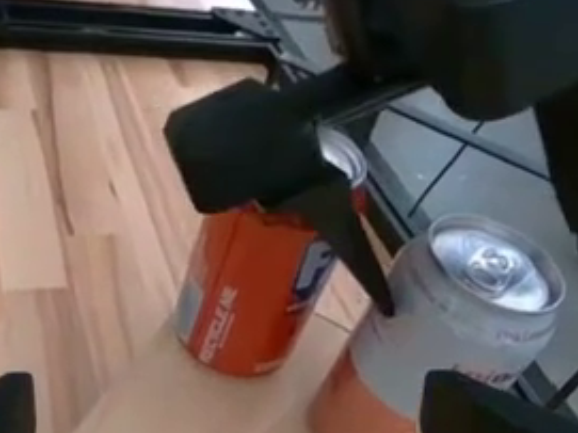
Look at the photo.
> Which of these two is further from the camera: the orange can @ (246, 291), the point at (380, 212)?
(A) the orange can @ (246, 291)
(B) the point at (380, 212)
(B) the point at (380, 212)
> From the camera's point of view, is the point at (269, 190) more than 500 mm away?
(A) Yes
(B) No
(B) No
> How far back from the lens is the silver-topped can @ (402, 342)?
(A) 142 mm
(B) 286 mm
(B) 286 mm
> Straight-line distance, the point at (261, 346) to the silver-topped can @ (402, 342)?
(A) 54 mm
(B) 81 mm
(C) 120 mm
(B) 81 mm
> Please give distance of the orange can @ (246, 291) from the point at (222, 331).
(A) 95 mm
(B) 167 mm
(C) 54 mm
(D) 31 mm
(D) 31 mm
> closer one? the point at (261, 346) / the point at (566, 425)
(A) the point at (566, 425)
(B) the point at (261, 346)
(A) the point at (566, 425)
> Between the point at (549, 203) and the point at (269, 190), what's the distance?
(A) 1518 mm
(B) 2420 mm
(B) 2420 mm
